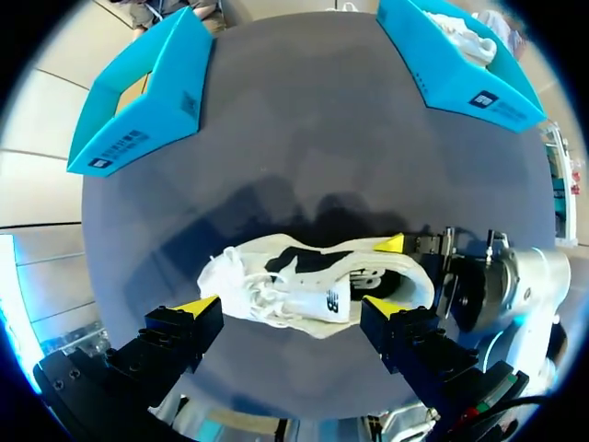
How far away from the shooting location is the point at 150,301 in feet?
1.047

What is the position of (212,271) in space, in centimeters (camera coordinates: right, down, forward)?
(-10.3, 5.8, 22.9)

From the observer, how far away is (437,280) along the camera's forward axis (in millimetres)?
186

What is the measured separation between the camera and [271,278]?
0.199 m

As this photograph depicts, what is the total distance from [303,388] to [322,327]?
9.91 inches

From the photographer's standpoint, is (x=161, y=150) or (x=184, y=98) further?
(x=161, y=150)

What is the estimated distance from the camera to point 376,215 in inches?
10.12

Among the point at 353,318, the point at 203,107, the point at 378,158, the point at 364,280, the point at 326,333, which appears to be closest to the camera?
the point at 326,333

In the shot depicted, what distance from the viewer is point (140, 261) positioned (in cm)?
31.8

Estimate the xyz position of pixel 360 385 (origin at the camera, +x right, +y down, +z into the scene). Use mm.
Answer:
(130, 310, 265)

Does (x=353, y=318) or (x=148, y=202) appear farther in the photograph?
(x=148, y=202)

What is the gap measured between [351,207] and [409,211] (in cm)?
9.1

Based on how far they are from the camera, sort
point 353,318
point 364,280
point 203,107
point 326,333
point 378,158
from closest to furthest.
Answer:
point 326,333
point 353,318
point 364,280
point 378,158
point 203,107

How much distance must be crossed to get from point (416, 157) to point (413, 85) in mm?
154

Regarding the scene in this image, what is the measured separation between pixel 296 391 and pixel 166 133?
54.1 cm

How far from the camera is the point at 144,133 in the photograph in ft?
0.753

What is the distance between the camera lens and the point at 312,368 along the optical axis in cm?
27.6

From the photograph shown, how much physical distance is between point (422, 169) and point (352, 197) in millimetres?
129

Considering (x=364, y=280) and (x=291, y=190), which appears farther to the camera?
(x=291, y=190)

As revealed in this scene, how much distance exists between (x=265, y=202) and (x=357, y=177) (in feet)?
0.447

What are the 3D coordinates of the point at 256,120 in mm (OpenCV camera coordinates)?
(-58, -167, 274)

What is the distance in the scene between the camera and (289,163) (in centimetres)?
27.0

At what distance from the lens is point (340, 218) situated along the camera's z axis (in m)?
0.264
